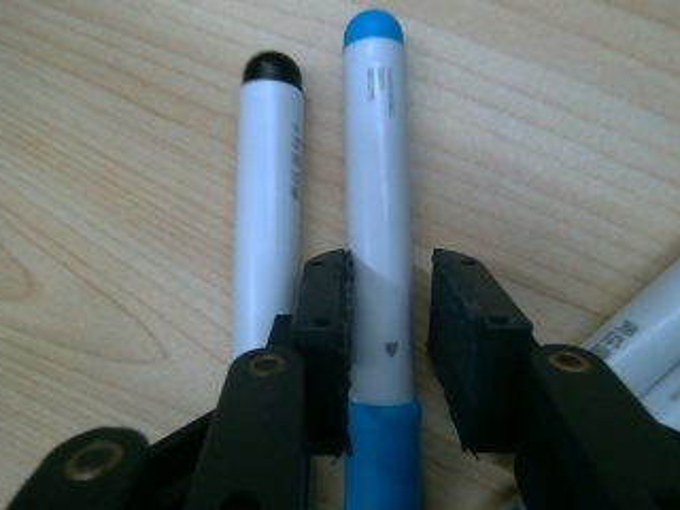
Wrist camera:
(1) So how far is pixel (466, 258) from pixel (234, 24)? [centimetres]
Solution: 8.9 centimetres
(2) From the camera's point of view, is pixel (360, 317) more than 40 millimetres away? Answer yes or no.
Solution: Yes
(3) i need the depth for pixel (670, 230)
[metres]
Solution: 0.110 metres
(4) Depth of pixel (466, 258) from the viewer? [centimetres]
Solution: 8.6 centimetres
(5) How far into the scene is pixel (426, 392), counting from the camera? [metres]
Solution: 0.111 metres
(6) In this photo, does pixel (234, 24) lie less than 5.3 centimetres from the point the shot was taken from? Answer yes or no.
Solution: No
